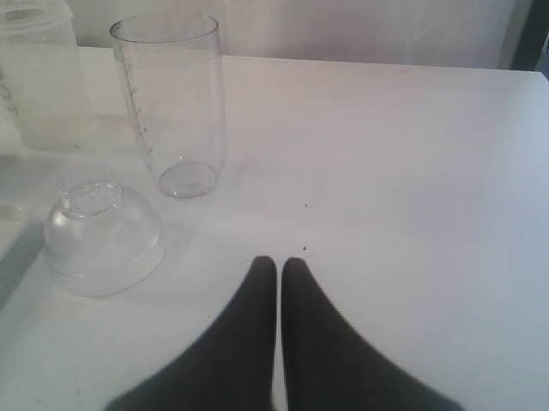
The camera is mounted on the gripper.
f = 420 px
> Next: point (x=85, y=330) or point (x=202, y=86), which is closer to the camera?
point (x=85, y=330)
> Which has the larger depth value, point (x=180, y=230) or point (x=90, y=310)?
point (x=180, y=230)
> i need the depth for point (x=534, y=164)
approx. 45cm
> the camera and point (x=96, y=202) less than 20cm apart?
no
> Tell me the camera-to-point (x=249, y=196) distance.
approx. 41cm
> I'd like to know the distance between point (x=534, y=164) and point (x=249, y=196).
approx. 30cm
